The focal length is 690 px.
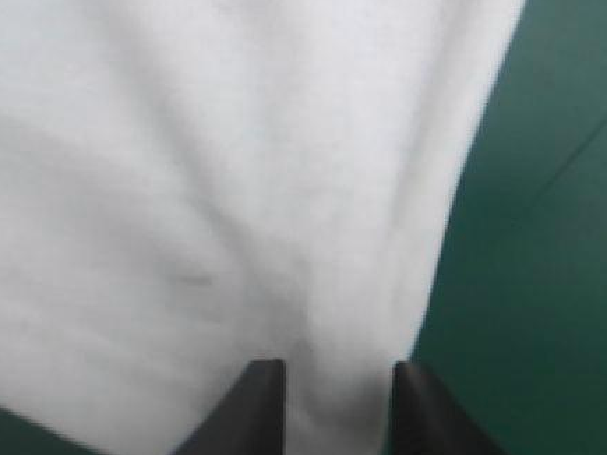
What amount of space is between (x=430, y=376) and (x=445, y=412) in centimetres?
1.4

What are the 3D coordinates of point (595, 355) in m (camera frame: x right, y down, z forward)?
(0.066, 0.029, 0.154)

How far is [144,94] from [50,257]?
0.044 metres

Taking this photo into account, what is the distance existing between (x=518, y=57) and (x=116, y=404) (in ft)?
0.391

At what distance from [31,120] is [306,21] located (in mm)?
64

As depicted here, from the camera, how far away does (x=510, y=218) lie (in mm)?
150

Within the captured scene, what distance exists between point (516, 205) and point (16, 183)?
0.112m

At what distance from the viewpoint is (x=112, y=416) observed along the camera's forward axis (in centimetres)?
16.7

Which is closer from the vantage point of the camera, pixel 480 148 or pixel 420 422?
pixel 420 422

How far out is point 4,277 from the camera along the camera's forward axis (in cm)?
16.1

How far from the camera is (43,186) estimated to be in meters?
0.160

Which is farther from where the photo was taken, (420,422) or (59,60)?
(59,60)

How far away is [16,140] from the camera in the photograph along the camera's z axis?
0.157 metres

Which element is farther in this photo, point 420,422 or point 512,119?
point 512,119

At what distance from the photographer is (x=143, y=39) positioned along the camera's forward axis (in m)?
0.147

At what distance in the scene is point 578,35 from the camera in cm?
13.7

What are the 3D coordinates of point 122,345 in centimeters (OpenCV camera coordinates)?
(-4.2, 2.7, 16.0)

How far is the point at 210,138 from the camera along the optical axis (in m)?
0.152

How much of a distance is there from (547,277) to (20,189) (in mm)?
120

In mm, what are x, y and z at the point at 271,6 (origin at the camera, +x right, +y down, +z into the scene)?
(-7, -47, 147)

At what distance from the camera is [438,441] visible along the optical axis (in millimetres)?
90
